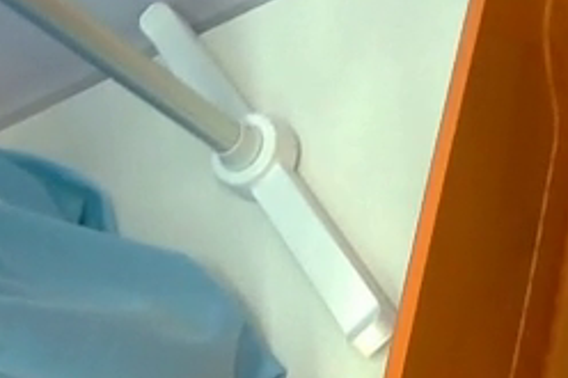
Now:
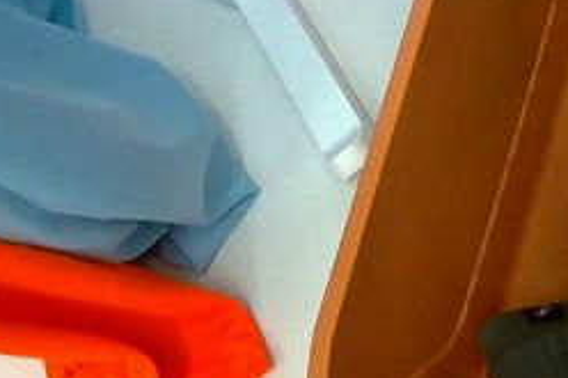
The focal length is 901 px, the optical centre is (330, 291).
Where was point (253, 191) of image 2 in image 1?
[280, 373]
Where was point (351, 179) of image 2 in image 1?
[375, 357]
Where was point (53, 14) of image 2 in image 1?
[84, 215]
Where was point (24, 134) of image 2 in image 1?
[72, 346]
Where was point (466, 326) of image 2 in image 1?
out of view
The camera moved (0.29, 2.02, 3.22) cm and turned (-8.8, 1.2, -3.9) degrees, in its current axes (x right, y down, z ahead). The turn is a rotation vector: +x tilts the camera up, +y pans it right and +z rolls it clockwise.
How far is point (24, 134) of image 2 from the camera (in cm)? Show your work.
Same point in image 1: (72, 346)
Lens distortion: small
With the camera's turn undone = (72, 346) rotated by (8.8, -1.2, 3.9) degrees = (52, 189)
Shift in y = 189 - 134 = 55 px
Pixels from centre = 189 - 291 = -102 px
Depth = (focal length · move down - pixels from centre · move ahead) / shift = (901 · 2.02 - (-102) · 3.22) / 55 = (1820.02 - (-328.44)) / 55 = 2148.46 / 55 = 39.1 cm
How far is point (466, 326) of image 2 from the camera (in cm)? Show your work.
Same point in image 1: out of view, so can't triangulate
Depth ≈ 41.2 cm
